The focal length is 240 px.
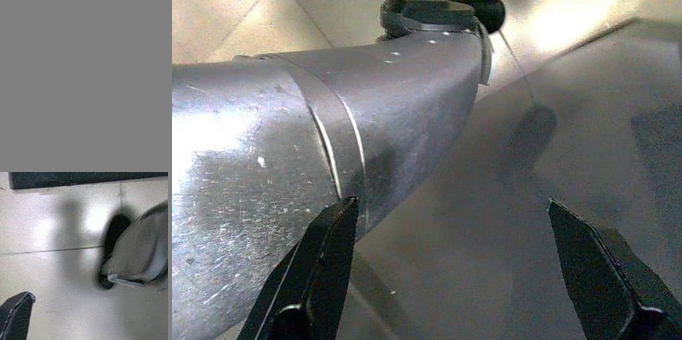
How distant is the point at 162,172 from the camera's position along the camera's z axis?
0.598m

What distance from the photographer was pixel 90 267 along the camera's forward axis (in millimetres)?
633

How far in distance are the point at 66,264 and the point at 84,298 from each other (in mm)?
103

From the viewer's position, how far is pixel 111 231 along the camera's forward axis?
62.1 cm

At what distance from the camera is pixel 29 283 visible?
64.5 centimetres

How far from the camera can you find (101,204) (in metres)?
0.617

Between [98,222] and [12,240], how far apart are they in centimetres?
22.9

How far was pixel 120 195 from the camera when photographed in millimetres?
612

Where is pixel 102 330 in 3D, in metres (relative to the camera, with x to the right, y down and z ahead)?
(0.051, 0.209, 0.655)

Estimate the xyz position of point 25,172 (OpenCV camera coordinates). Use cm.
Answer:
(-14.4, -20.5, 60.4)

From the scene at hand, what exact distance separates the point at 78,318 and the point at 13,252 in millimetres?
250

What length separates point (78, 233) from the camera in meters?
0.626

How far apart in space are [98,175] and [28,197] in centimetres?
18.6

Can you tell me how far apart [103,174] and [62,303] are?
35.2 centimetres

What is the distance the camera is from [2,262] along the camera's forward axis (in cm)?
64.1

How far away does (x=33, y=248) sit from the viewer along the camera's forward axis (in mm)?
636

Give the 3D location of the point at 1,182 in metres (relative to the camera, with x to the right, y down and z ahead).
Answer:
(-0.211, -0.187, 0.625)

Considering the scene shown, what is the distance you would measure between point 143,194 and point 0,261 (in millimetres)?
409
